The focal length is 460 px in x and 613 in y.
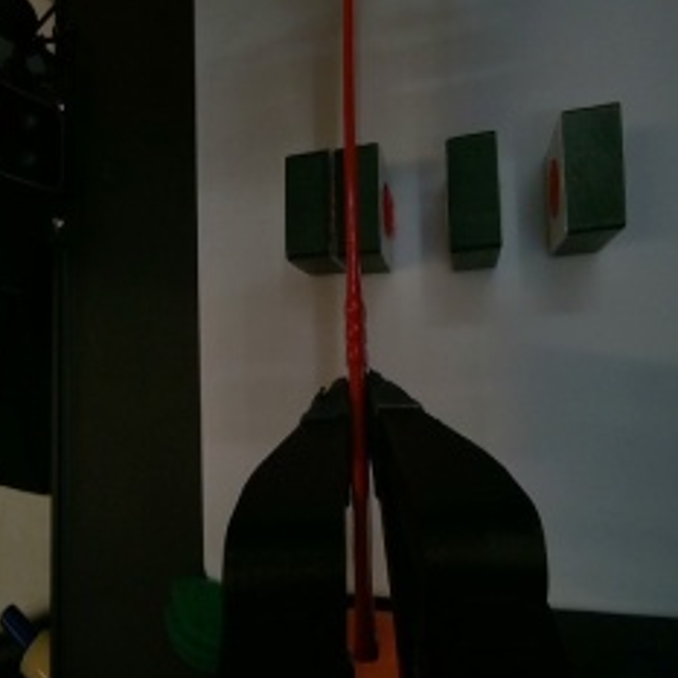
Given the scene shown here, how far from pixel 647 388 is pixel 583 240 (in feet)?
0.20

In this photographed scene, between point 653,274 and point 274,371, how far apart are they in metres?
0.19

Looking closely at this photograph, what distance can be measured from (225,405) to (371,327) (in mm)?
91

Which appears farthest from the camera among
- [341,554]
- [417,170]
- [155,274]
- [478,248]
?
[155,274]

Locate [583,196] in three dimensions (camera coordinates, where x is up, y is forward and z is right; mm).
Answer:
(43, 181, 97)

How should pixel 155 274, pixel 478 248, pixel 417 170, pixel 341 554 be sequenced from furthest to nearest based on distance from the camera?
1. pixel 155 274
2. pixel 417 170
3. pixel 478 248
4. pixel 341 554

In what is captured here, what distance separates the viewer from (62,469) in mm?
293

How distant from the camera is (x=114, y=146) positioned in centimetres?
29.5

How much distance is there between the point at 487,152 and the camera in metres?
0.19

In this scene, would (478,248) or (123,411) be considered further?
(123,411)

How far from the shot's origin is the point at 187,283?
0.27 m

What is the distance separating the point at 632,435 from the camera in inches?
7.93

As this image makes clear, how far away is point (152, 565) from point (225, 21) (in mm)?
250

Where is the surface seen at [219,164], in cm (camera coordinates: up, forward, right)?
(7.8, 27.1, -7.1)

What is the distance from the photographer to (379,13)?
24.8 centimetres

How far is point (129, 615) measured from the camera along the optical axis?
0.886 ft

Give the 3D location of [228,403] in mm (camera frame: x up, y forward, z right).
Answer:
(-27, 259, -63)

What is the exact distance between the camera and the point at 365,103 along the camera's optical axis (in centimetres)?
24.7

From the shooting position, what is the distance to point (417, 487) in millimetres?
81

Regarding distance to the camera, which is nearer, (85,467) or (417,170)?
(417,170)

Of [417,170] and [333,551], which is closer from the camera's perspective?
[333,551]

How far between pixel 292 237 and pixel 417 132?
0.08 m

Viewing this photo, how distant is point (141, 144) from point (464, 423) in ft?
0.77
